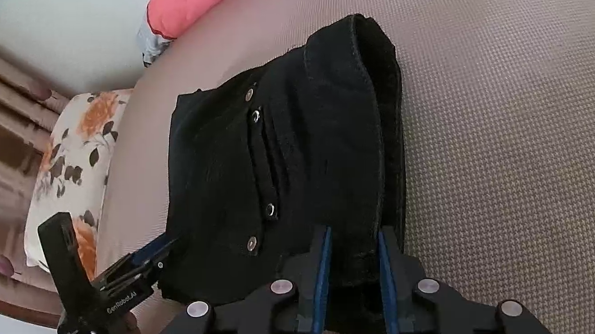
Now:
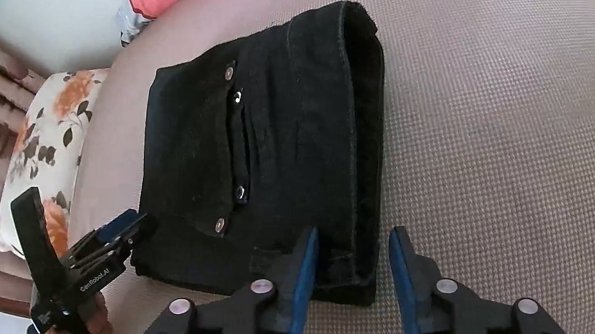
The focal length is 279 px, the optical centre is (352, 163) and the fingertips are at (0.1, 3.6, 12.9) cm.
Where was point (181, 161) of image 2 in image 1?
[206, 184]
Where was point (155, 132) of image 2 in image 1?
[179, 158]
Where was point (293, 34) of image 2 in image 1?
[310, 52]
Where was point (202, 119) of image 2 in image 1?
[225, 142]
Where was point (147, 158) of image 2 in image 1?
[172, 184]
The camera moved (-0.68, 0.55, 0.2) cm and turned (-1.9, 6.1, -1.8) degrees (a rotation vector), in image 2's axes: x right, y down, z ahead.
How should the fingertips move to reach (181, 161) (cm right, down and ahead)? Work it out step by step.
Match in image 1: (206, 184)
Lens distortion: too large to triangulate
Depth ≈ 21.0 cm
Right of the camera ≈ -14.8 cm
Down from the camera ≈ -0.1 cm
From the fingertips = (right, down, depth) − fingertips = (-14.8, -0.1, 21.0) − (0.1, 3.6, 12.9) = (-14.9, -3.7, 8.1) cm
Between the fingers? no
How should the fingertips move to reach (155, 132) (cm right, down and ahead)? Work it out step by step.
Match in image 1: (179, 158)
Lens distortion: too large to triangulate
Depth ≈ 23.1 cm
Right of the camera ≈ -20.0 cm
Down from the camera ≈ -3.2 cm
From the fingertips = (right, down, depth) − fingertips = (-20.0, -3.2, 23.1) − (0.1, 3.6, 12.9) = (-20.1, -6.8, 10.2) cm
Between the fingers? no
